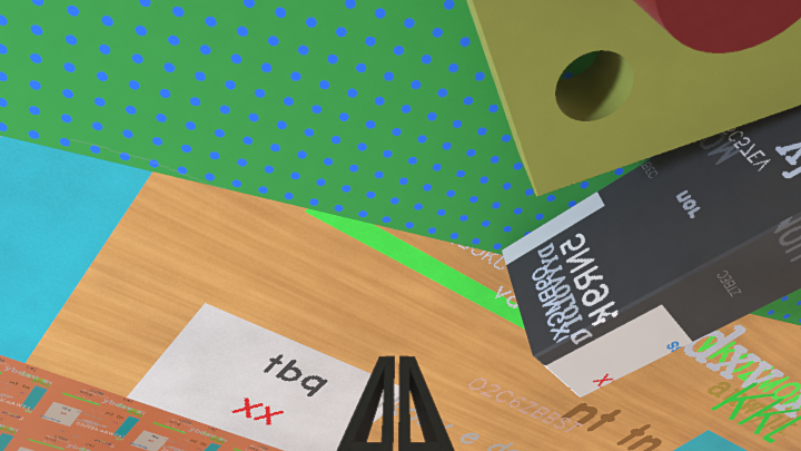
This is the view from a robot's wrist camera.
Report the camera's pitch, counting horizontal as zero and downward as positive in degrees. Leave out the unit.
50

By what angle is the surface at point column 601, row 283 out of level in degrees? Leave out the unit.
90

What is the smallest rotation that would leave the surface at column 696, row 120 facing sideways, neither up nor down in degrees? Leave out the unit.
90

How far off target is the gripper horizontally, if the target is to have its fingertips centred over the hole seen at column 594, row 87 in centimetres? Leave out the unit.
6.7

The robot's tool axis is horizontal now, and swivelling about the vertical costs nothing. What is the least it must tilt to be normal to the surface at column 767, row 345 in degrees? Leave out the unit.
90

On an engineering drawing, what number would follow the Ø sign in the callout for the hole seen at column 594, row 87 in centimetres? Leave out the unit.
2.1

